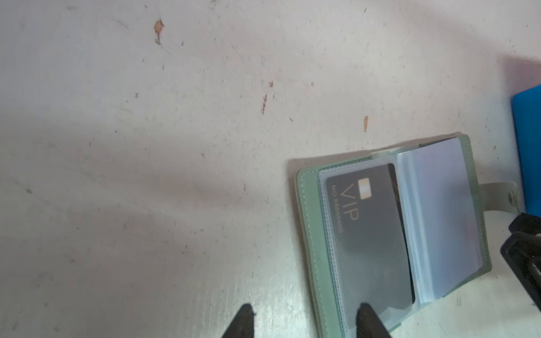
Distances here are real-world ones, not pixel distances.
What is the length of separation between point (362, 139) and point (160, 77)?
0.115m

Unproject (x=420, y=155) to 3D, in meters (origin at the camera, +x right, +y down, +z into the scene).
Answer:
(0.103, -0.009, 0.173)

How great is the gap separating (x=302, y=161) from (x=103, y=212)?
92 mm

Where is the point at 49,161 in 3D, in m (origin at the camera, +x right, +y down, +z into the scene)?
(-0.082, -0.003, 0.116)

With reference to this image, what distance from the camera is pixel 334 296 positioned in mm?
140

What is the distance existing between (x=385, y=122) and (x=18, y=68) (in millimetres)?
180

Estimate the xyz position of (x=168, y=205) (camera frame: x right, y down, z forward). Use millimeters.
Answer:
(-44, 15, 128)

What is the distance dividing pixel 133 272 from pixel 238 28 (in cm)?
11.8

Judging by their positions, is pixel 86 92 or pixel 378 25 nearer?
pixel 86 92

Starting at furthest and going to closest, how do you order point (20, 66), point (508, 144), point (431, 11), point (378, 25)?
point (508, 144) → point (431, 11) → point (378, 25) → point (20, 66)

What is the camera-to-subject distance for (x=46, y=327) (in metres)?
0.113

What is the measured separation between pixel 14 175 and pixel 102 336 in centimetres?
6.6

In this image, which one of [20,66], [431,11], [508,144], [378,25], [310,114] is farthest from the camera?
[508,144]

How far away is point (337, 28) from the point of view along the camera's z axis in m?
0.165

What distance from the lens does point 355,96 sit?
167mm

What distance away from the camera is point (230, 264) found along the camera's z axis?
0.443 feet

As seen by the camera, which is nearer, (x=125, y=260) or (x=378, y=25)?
(x=125, y=260)

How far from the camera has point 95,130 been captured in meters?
0.121

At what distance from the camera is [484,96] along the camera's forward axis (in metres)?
0.214

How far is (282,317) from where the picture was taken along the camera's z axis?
14.1 centimetres

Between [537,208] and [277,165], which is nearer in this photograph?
[277,165]

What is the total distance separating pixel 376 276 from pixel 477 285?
0.117 meters

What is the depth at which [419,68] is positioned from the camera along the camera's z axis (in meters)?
0.188
